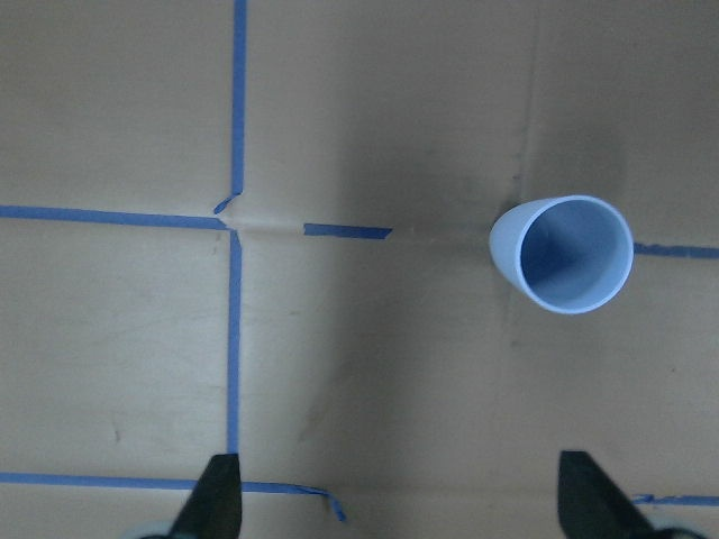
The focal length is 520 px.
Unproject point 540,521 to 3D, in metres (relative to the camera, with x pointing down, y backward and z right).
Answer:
(0.240, -0.492, 0.168)

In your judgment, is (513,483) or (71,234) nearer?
(71,234)

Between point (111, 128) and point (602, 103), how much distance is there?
401 mm

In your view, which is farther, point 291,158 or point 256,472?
point 256,472

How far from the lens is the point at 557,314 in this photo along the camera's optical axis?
45.9 cm

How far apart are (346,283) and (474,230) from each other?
0.388ft

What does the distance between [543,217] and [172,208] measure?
12.21 inches

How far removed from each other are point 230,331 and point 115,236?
0.407ft

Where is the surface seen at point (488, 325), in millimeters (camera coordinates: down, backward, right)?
(50, -458, 109)

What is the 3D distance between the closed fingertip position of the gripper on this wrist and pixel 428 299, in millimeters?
296

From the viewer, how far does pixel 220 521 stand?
123mm

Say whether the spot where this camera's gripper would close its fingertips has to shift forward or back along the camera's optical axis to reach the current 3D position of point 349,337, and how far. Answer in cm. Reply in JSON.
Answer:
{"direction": "forward", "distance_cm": 29.4}

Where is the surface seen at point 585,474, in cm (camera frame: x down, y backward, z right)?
(5.1, -13.0, 5.5)

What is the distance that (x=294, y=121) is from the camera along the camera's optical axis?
42.2 cm

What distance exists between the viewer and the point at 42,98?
1.348 feet

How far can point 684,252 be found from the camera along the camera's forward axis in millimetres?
453

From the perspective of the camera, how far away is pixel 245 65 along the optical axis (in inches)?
16.25

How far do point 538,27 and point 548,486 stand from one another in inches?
15.98

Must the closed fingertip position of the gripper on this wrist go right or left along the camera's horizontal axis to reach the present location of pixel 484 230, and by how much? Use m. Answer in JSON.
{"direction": "right", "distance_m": 0.091}

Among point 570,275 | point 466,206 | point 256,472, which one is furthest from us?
point 256,472

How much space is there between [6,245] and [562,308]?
44.0 centimetres

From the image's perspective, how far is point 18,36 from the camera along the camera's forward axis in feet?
1.319

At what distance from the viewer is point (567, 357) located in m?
0.466

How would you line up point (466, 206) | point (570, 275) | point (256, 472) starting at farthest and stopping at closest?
1. point (256, 472)
2. point (466, 206)
3. point (570, 275)

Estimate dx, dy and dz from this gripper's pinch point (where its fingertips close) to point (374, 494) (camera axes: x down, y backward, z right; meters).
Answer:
(0.151, -0.321, -0.002)

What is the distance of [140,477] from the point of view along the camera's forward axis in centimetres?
47.0

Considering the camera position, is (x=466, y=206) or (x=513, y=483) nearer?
(x=466, y=206)
